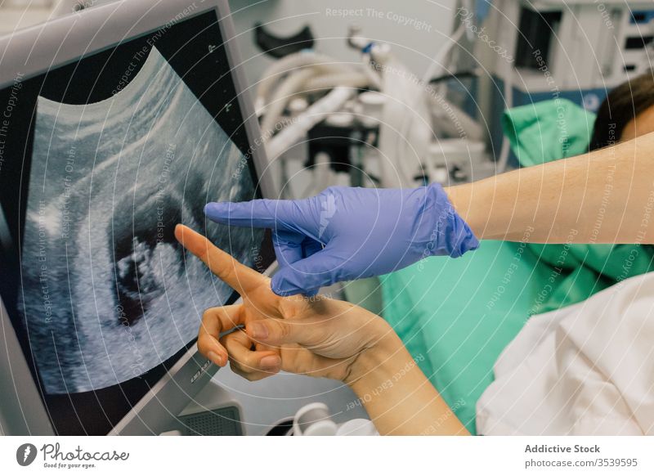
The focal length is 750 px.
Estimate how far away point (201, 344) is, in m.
0.612
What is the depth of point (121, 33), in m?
0.517
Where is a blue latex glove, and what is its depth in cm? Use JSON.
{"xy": [351, 233], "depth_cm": 59.3}
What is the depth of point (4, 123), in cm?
47.6
